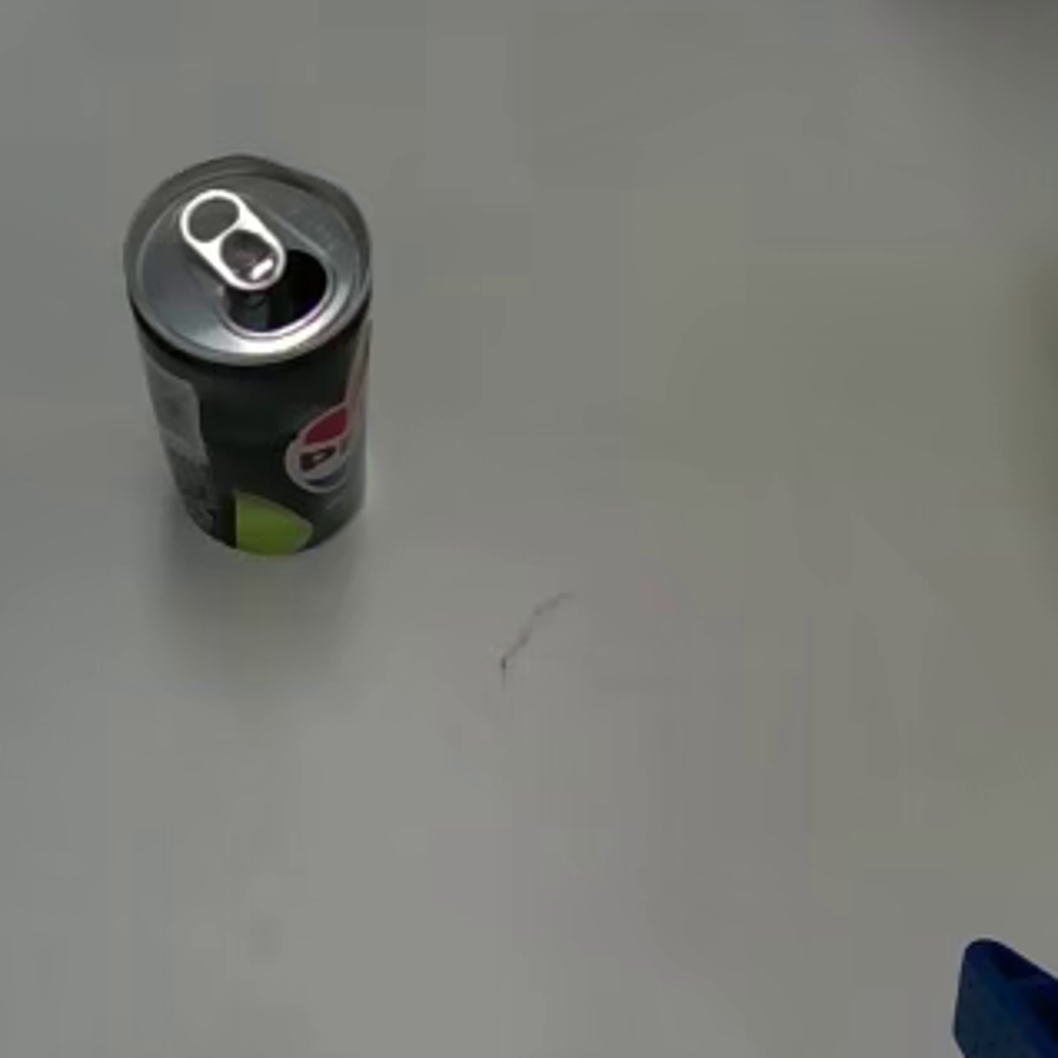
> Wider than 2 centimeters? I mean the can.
Yes.
